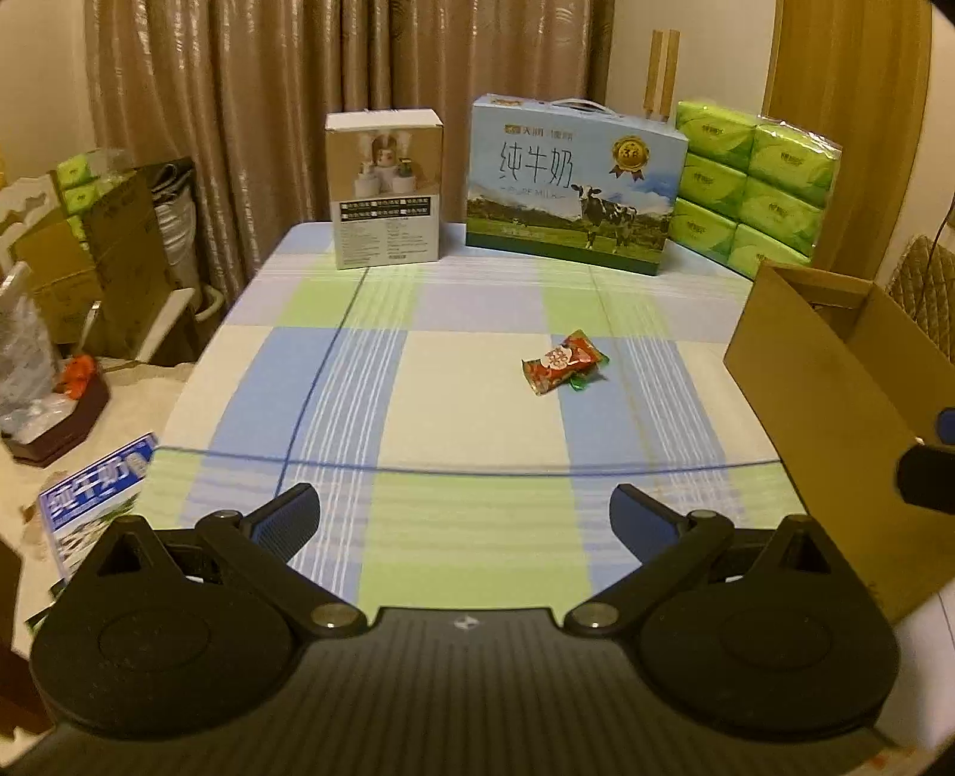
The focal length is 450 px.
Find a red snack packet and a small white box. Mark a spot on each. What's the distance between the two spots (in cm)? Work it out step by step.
Red snack packet: pixel (575, 354), depth ≈ 39.0 cm
Small white box: pixel (382, 157), depth ≈ 45.0 cm
Difference in the image plane ≈ 29.5 cm
Depth difference = 45.0 - 39.0 = 6.0 cm
Straight-line distance = √(difference in the image plane² + depth difference²) = √(29.5² + 6.0²) = 30.1 cm
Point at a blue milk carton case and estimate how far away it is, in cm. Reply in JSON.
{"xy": [568, 179], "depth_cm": 50.7}
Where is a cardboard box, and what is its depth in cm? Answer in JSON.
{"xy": [843, 381], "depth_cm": 25.1}
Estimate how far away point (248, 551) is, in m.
0.076
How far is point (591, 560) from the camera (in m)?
0.271
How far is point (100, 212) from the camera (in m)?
0.691
